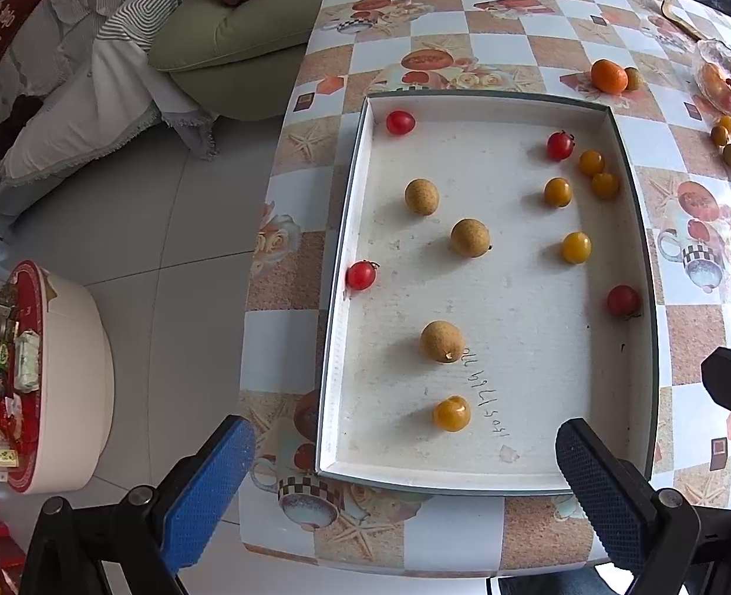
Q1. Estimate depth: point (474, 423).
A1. It's roughly 8.3 inches from the lens.

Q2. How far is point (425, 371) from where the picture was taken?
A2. About 9.0 inches from the camera.

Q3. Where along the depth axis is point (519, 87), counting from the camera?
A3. About 11.0 inches.

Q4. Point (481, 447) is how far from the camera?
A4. Roughly 8.1 inches from the viewpoint.

